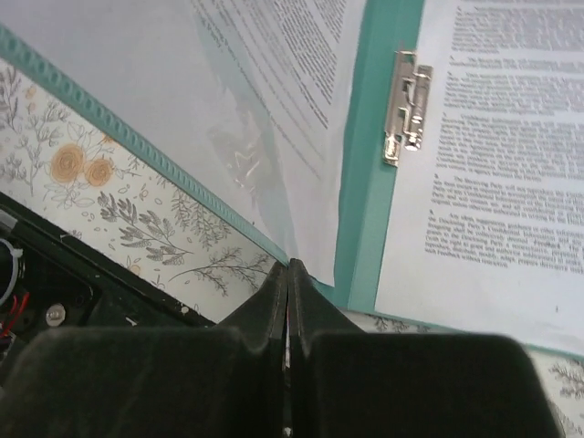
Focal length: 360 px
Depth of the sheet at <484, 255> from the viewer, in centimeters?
23.1 centimeters
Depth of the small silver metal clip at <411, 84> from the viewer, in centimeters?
26.4 centimeters
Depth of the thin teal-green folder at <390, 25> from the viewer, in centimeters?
28.2 centimeters
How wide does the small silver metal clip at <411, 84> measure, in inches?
1.1 inches
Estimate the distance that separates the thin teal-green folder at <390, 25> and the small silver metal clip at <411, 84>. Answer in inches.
2.3 inches
